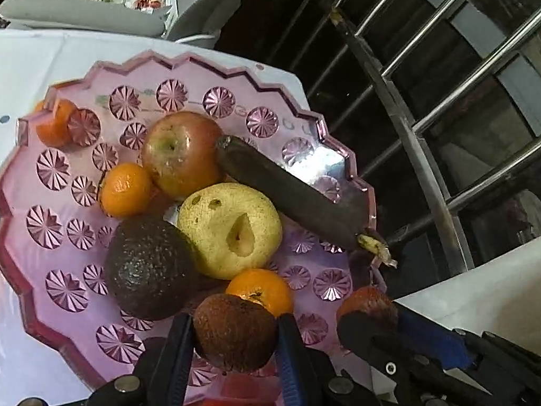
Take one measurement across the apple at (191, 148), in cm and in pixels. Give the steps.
Physical size ≈ 5.8 cm
Opposite edges: (148, 171), (220, 134)
Apparent size = √((220 − 148)² + (171 − 134)²) = 81 px
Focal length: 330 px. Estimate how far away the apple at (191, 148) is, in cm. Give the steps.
Depth = focal length × physical size ÷ apparent size = 330 × 5.8 ÷ 81 = 23.6 cm
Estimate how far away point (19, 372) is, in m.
0.173
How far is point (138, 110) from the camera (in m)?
0.245
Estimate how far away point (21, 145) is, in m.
0.165
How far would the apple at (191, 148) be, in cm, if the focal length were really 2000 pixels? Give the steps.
Depth = focal length × physical size ÷ apparent size = 2000 × 5.8 ÷ 81 = 143.2 cm
